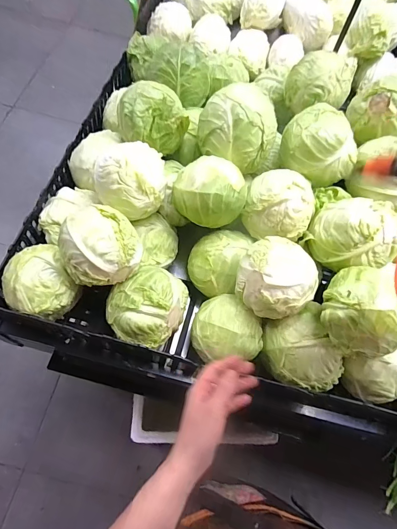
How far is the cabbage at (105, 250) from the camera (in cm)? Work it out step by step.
Edge pixels: (58, 245), (142, 245)
Physical size ≈ 13.3 cm
Size in pixels = 142 − 58 = 84 px
Focal length ≈ 320 px
Depth = focal length × physical size ÷ size in pixels = 320 × 13.3 ÷ 84 = 50.7 cm
